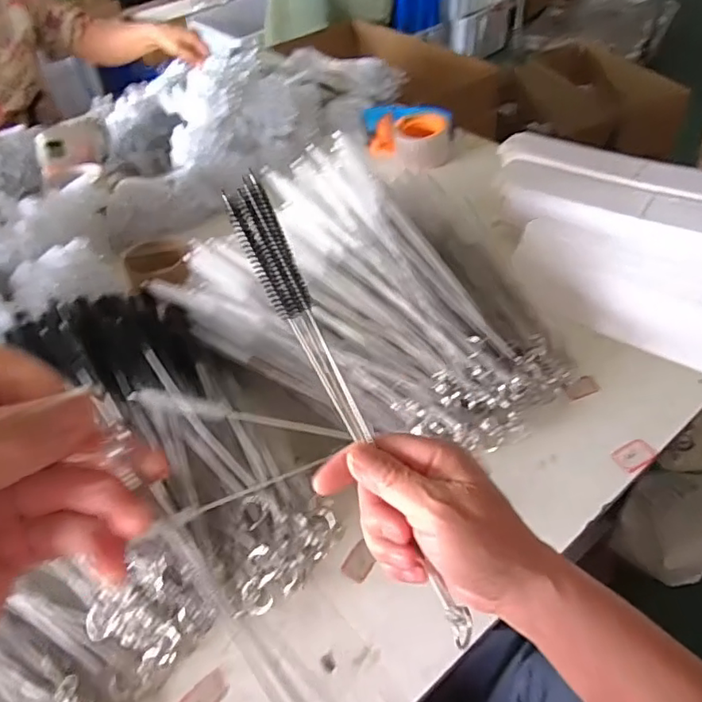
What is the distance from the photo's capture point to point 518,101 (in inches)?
68.24

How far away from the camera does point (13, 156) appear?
2.877ft

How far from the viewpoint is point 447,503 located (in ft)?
1.028

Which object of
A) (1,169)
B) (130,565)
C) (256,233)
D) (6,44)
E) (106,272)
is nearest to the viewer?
(256,233)

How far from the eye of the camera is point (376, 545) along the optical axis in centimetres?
34.4

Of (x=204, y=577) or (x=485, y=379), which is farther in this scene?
(x=485, y=379)

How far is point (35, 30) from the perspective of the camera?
1104 millimetres

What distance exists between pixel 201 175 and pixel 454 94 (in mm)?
905

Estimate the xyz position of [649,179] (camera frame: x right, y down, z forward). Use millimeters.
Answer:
(365, -211, 704)

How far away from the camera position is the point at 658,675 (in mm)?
294

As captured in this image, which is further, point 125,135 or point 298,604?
point 125,135

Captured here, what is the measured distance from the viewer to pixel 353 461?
34.0 cm

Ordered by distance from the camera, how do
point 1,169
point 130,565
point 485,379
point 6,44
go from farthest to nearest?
point 6,44, point 1,169, point 485,379, point 130,565

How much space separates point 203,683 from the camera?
43.3cm

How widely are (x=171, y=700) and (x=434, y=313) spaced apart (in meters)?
0.389

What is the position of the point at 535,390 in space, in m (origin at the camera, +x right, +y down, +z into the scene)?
(0.182, 0.039, 0.567)

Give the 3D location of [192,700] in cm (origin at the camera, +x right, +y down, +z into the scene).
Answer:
(-11.8, 26.0, 42.6)

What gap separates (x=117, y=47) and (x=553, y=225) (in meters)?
0.959

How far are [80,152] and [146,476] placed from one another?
2.458 ft

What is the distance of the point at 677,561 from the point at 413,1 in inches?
89.73

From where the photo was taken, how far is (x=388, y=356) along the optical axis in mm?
576

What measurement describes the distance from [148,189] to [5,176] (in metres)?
0.251

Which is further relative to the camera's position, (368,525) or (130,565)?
(130,565)
